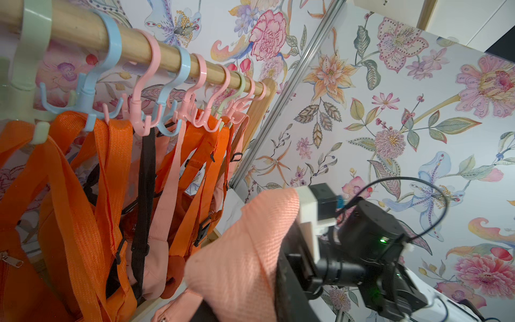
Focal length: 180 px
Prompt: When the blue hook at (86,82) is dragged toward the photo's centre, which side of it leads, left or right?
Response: right

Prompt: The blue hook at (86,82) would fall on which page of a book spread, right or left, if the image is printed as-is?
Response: left

